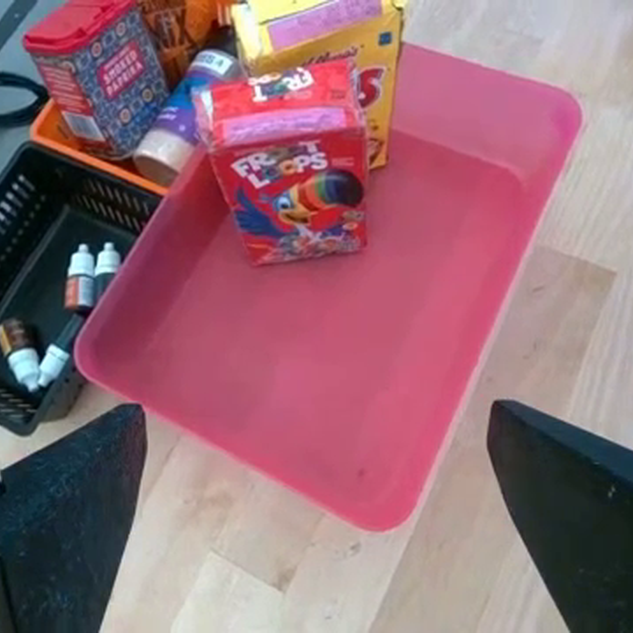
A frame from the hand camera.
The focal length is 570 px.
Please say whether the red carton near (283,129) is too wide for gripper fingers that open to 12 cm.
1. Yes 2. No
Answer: 2. No
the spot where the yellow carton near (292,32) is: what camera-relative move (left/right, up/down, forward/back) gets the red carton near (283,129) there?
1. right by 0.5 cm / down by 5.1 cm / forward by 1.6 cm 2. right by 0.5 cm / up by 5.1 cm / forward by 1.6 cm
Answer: 2. right by 0.5 cm / up by 5.1 cm / forward by 1.6 cm
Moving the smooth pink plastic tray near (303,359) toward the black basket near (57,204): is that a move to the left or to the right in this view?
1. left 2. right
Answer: 1. left
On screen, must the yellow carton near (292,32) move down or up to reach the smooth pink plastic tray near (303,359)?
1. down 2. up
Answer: 1. down
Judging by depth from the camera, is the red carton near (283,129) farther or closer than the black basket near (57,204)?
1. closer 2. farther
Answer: 1. closer
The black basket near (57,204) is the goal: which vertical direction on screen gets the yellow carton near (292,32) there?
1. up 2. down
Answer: 2. down
